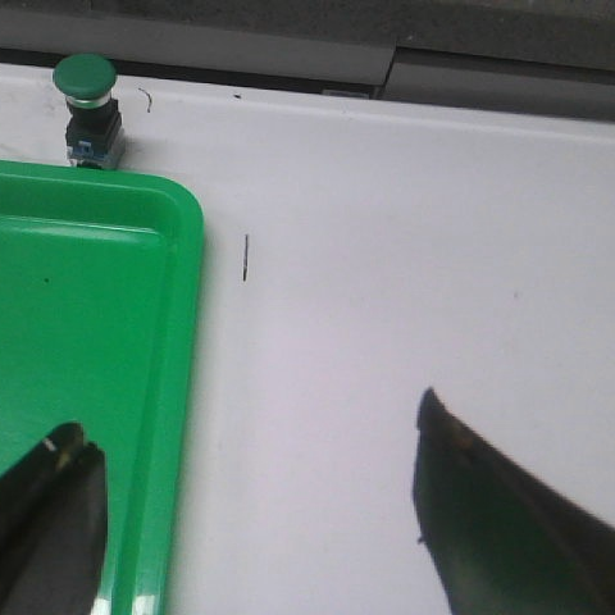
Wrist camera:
The Euclidean distance from the gripper fingertips to the green button is 329 mm.
